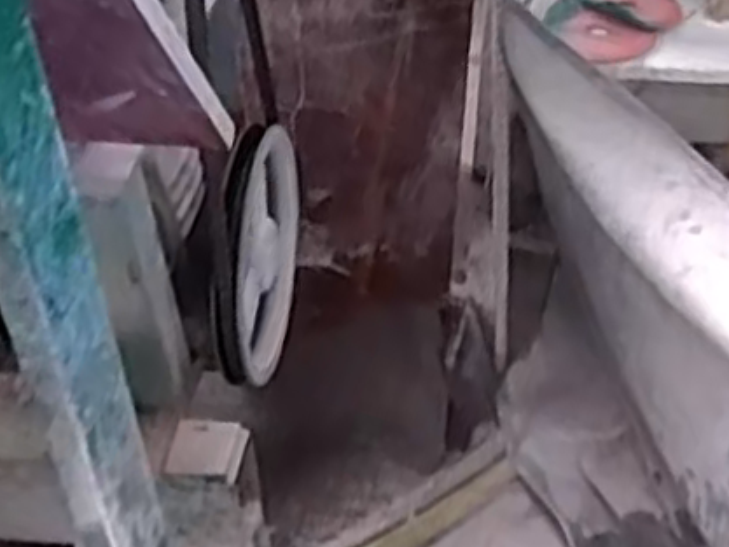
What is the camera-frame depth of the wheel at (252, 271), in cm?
87.7
